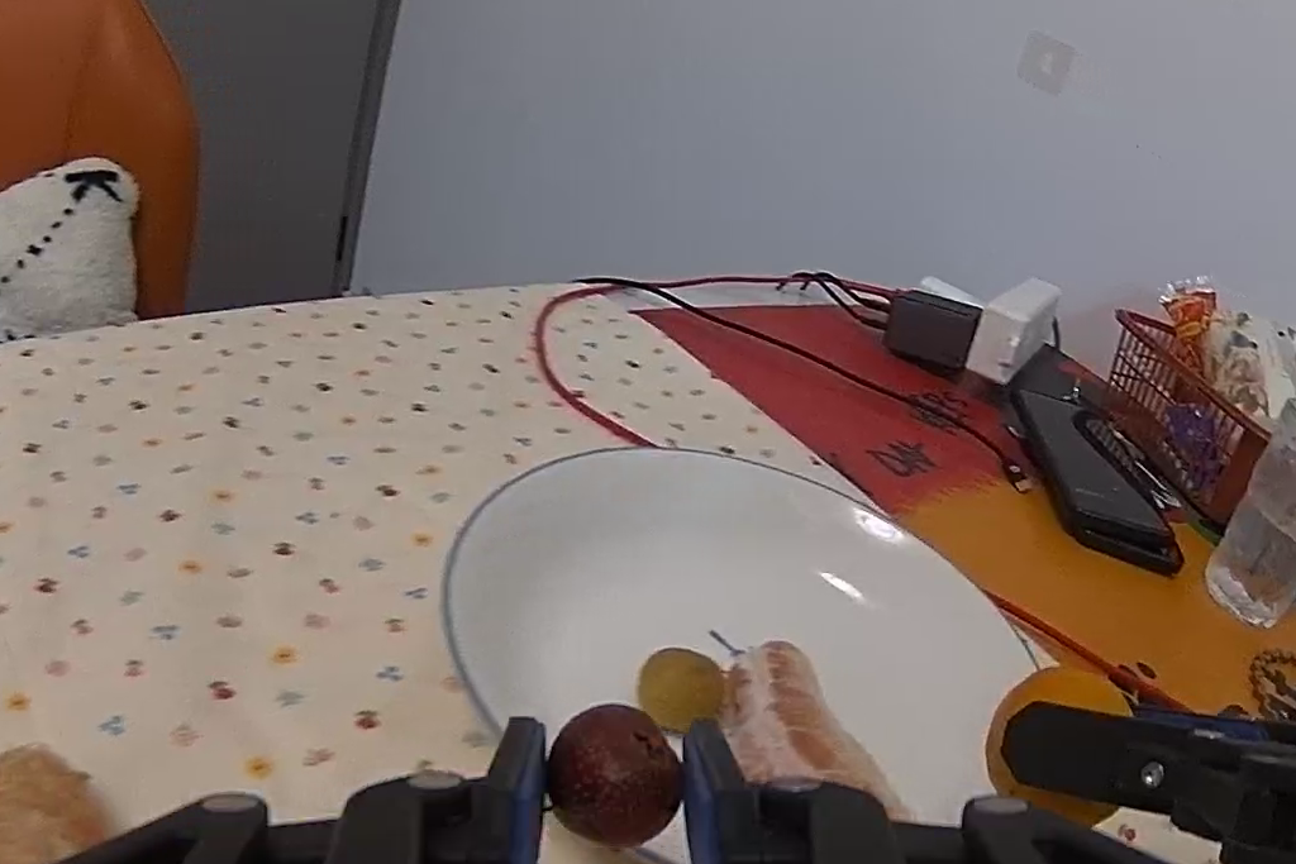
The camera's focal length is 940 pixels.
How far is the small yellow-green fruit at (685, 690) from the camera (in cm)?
28.5
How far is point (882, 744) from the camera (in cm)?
30.7
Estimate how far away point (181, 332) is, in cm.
43.1
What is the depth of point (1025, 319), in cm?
58.4
